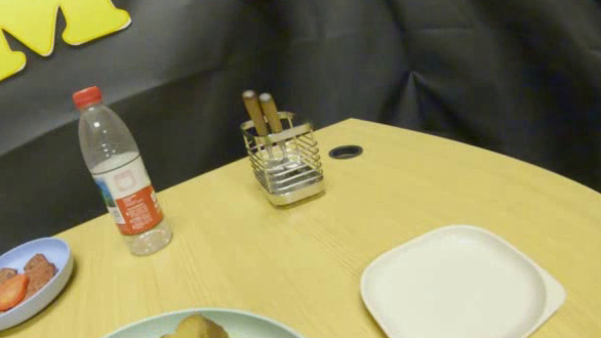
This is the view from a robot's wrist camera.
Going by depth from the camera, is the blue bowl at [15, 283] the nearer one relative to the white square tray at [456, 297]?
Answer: no
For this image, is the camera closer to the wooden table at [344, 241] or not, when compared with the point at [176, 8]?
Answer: yes
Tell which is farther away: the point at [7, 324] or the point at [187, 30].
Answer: point at [187, 30]
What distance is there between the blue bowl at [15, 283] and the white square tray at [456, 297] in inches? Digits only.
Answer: 19.3
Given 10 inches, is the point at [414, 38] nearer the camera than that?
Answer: no
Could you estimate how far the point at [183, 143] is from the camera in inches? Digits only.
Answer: 27.3
